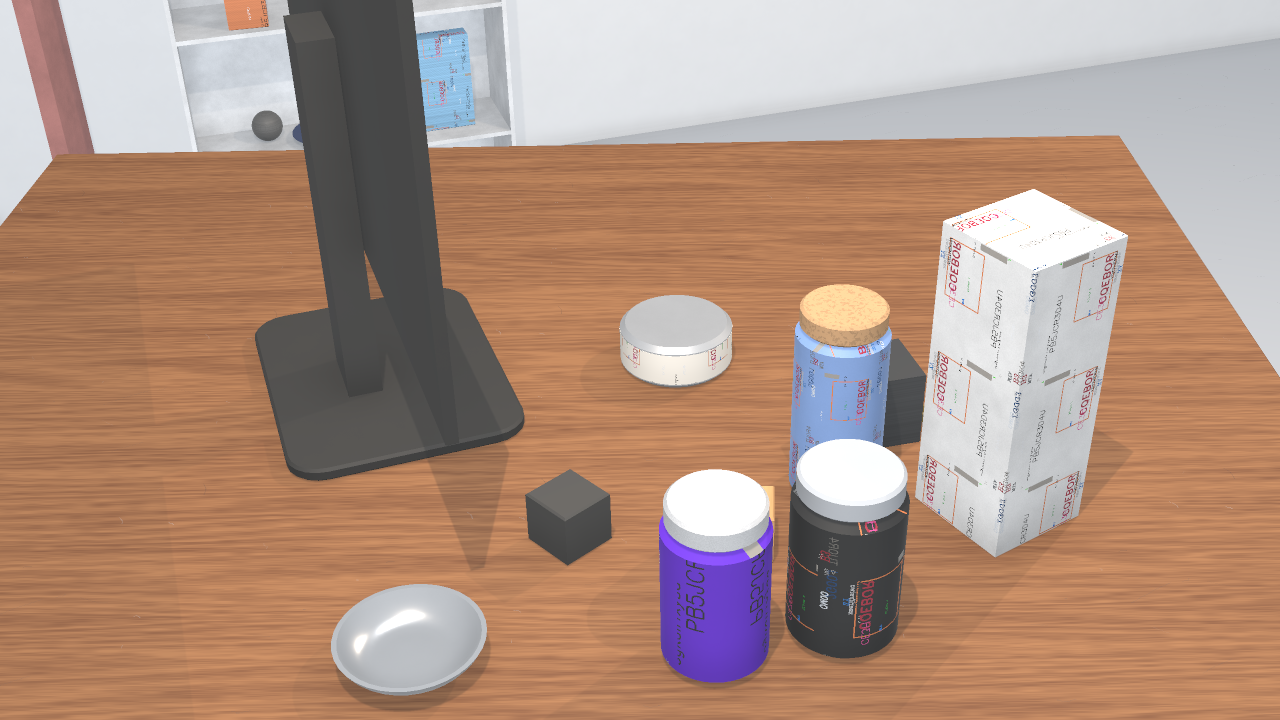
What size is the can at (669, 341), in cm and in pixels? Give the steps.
Real size ≈ 8.2 cm
Edge pixels: (620, 341), (731, 341)
Size in pixels = 731 - 620 = 111 px
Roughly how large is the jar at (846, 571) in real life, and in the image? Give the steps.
Real size ≈ 12.6 cm
Edge pixels: (843, 657), (852, 439)
Size in pixels = √((852 - 843)² + (657 - 439)²) = 218 px
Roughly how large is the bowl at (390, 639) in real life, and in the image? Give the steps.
Real size ≈ 8.8 cm
Edge pixels: (332, 639), (485, 639)
Size in pixels = 485 - 332 = 153 px
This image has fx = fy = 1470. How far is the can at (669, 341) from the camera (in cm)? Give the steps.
Distance from the camera = focal length × real size / size in pixels = 1470 × 8.2 / 111 = 108.6 cm
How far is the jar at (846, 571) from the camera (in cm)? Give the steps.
Distance from the camera = focal length × real size / size in pixels = 1470 × 12.6 / 218 = 85.0 cm
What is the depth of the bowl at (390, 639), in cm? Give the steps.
Distance from the camera = focal length × real size / size in pixels = 1470 × 8.8 / 153 = 84.5 cm
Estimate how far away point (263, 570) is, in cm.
93.0
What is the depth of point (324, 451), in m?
1.019
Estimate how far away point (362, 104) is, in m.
0.883
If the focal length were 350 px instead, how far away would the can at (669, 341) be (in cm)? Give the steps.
Distance from the camera = focal length × real size / size in pixels = 350 × 8.2 / 111 = 25.9 cm
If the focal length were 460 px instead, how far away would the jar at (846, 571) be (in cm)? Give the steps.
Distance from the camera = focal length × real size / size in pixels = 460 × 12.6 / 218 = 26.6 cm
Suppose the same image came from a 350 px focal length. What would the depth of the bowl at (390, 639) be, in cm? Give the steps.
Distance from the camera = focal length × real size / size in pixels = 350 × 8.8 / 153 = 20.1 cm
